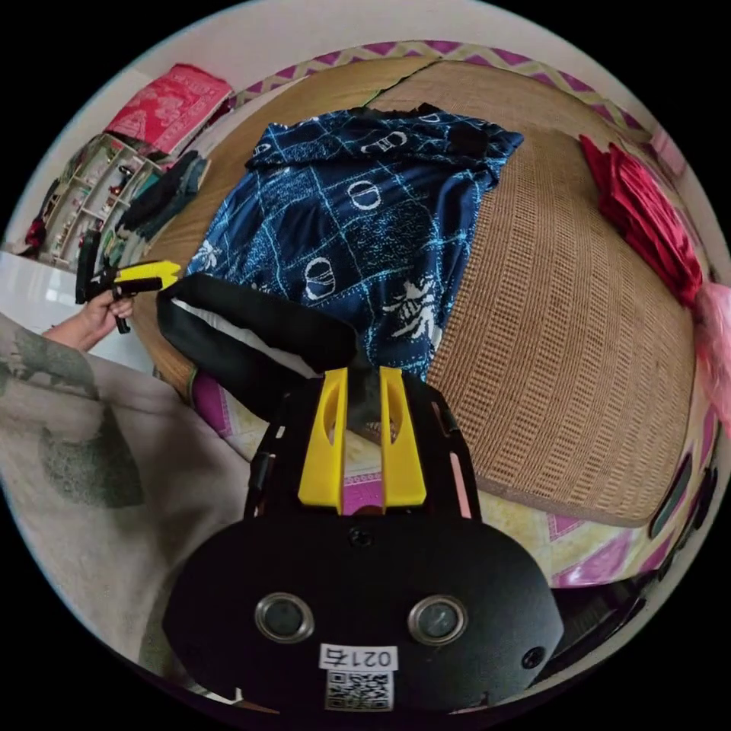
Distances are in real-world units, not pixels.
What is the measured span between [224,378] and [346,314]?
0.665ft

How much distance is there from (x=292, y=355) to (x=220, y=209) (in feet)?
1.345

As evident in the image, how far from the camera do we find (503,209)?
20.5 centimetres

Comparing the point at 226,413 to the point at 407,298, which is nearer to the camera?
the point at 407,298

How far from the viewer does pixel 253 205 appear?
0.978 feet

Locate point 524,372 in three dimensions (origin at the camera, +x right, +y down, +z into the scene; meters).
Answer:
(0.168, 0.002, 0.198)

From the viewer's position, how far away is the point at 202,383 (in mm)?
296

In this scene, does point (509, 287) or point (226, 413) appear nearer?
point (509, 287)

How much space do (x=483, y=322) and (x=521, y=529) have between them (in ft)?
0.855

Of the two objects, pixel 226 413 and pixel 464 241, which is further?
pixel 226 413

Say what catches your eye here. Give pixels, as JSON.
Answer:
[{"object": "folded cloth", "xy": [648, 220]}]

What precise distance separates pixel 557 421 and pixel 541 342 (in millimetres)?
92

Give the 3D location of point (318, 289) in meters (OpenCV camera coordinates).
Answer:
(-0.062, -0.100, 0.248)

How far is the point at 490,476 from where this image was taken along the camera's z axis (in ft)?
0.658

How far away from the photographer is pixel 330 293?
24.5 centimetres

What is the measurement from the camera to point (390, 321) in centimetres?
21.3

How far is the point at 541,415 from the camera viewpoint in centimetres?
19.0

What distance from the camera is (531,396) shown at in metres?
0.194
